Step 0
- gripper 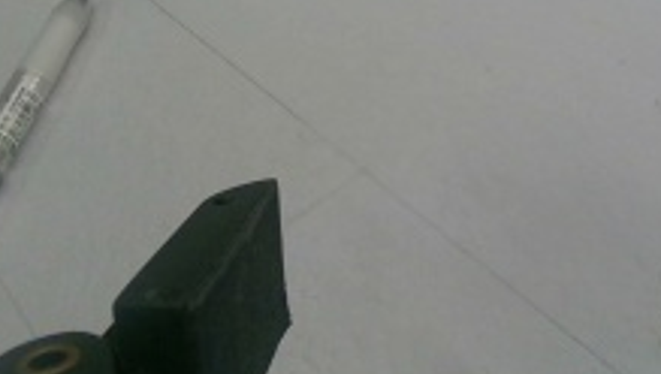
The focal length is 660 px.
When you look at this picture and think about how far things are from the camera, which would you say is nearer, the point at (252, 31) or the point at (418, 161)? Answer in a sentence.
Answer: The point at (252, 31) and the point at (418, 161) differ in depth, and the closer of them is the point at (418, 161).
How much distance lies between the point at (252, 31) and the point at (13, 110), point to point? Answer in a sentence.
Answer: Measured point to point, the point at (252, 31) and the point at (13, 110) are 8.1 centimeters apart.
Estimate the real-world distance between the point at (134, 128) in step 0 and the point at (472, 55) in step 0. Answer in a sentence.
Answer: Going straight from the point at (134, 128) in step 0 to the point at (472, 55) in step 0 covers 11.3 centimeters.
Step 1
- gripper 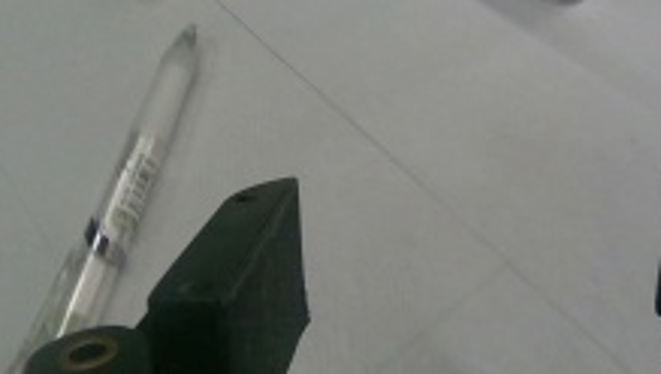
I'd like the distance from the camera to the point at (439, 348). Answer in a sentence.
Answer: By my estimate, the point at (439, 348) is 16.2 centimeters from the camera.
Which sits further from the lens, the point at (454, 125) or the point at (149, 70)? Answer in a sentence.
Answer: Of the two, the point at (149, 70) and the point at (454, 125), the farther is the point at (149, 70).
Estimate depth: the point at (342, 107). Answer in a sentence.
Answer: The distance from the camera to the point at (342, 107) is 21.6 centimeters.
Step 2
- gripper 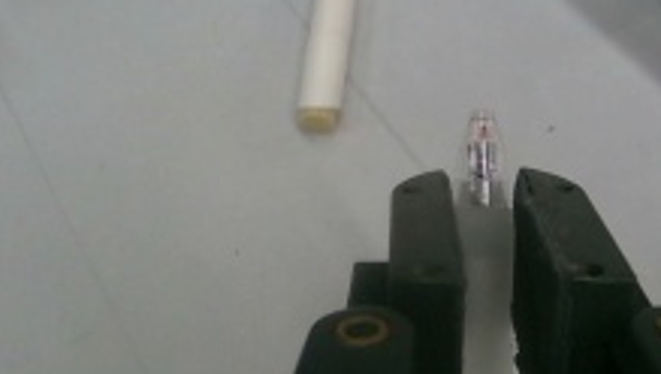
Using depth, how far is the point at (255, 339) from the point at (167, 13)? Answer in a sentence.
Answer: The distance from the point at (255, 339) to the point at (167, 13) is 11.5 centimeters.
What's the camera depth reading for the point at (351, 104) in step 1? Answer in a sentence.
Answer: Along the camera's viewing axis, the point at (351, 104) in step 1 is 21.6 centimeters out.
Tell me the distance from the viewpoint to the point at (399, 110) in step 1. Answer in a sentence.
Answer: Along the camera's viewing axis, the point at (399, 110) in step 1 is 21.2 centimeters out.
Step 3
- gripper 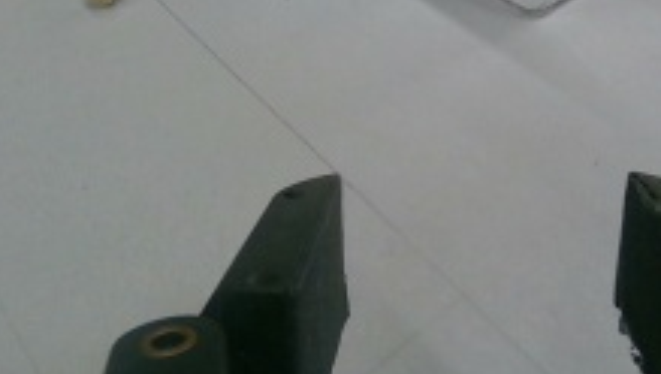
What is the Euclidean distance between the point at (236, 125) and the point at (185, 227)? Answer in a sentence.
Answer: Between the point at (236, 125) and the point at (185, 227), the distance is 3.9 centimeters.
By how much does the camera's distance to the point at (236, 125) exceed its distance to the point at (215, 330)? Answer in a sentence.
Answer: The additional distance from the camera to the point at (236, 125), beyond the point at (215, 330), is 14.2 centimeters.
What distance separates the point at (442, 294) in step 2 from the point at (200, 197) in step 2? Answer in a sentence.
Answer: The point at (442, 294) in step 2 and the point at (200, 197) in step 2 sit about 13.3 centimeters from each other.
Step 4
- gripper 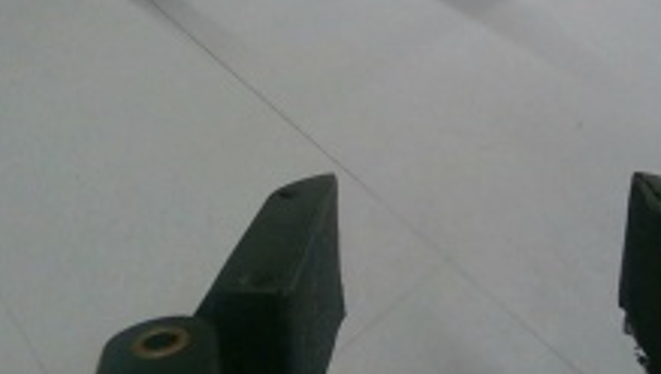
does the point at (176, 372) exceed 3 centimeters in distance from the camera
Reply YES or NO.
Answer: YES
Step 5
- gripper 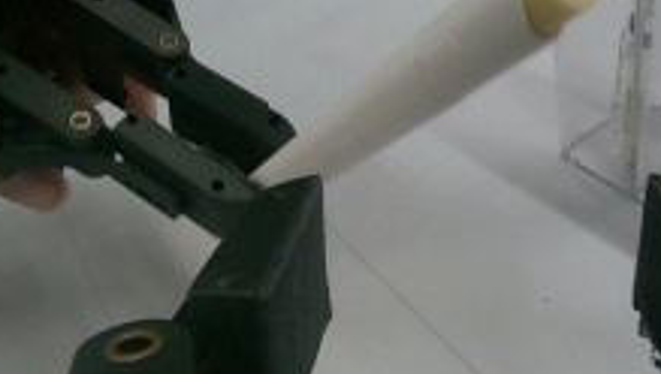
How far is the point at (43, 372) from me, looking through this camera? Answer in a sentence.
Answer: The scene depth at the point at (43, 372) is 26.2 centimeters.
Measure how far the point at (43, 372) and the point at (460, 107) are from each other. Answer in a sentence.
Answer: The distance of the point at (43, 372) from the point at (460, 107) is about 21.1 centimeters.
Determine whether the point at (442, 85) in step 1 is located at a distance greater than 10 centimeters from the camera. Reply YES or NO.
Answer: YES
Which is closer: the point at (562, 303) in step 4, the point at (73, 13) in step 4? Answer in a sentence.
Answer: Between the point at (562, 303) in step 4 and the point at (73, 13) in step 4, the lens is nearest to the point at (562, 303) in step 4.
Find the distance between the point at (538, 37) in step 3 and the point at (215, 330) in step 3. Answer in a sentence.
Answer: A straight line from the point at (538, 37) in step 3 to the point at (215, 330) in step 3 would be 18.7 centimeters long.
